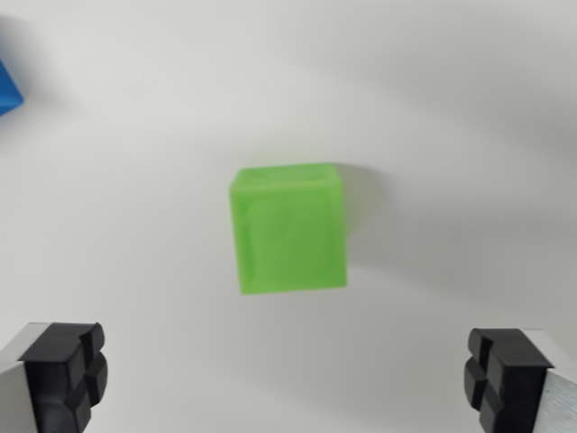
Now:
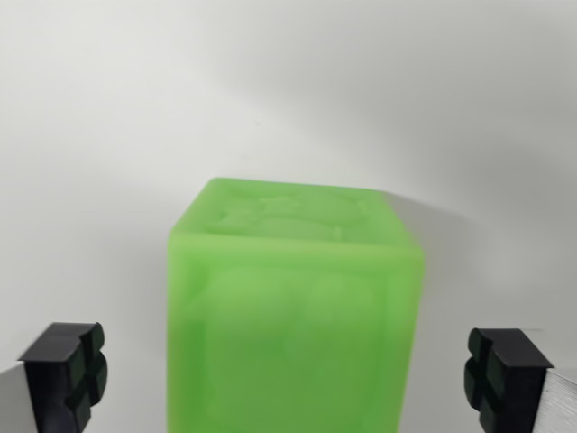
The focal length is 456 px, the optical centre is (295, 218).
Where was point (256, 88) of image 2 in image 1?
[256, 117]
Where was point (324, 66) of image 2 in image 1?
[290, 100]
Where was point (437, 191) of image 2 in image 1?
[363, 157]
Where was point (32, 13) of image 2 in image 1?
[137, 97]
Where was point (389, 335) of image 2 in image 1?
[334, 221]
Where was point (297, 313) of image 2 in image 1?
[291, 217]
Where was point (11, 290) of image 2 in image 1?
[138, 248]
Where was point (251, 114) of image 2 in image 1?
[255, 131]
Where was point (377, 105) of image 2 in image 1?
[321, 115]
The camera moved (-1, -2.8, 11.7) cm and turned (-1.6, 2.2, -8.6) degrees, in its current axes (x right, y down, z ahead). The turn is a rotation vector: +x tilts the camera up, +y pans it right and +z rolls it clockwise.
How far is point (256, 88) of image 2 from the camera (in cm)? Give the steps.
Same point in image 1: (256, 117)
Lens distortion: small
Corrected for the turn = (256, 117) rotated by (1.6, -2.2, 8.6) degrees = (255, 97)
Parallax in y = 97 - 88 = 9 px, too small to triangulate
Depth ≈ 13.5 cm
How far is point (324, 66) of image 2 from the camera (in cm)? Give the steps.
Same point in image 1: (290, 100)
Lens distortion: small
Corrected for the turn = (290, 100) rotated by (1.6, -2.2, 8.6) degrees = (291, 86)
Parallax in x = 291 - 324 = -33 px
Pixels from centre = 291 - 295 = -4 px
Depth = (focal length · move right - pixels from centre · move ahead) / parallax = (456 · (-1) - (-4) · 11.7) / (-33) = (-456 - (-46.8)) / (-33) = -409.2 / (-33) = 12.4 cm
